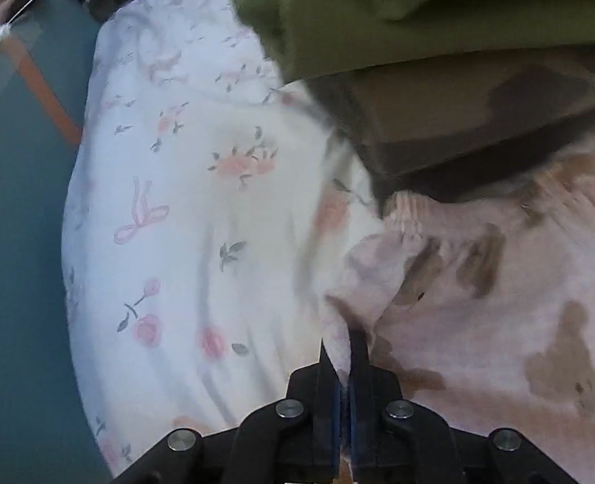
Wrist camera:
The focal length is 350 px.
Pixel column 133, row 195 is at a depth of 9.2 in.
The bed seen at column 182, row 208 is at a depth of 8.5 in.
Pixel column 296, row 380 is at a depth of 3.7 in.
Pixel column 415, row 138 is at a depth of 4.1 in.
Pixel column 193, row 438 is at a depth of 2.6 in.
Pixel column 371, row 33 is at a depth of 2.8 in.
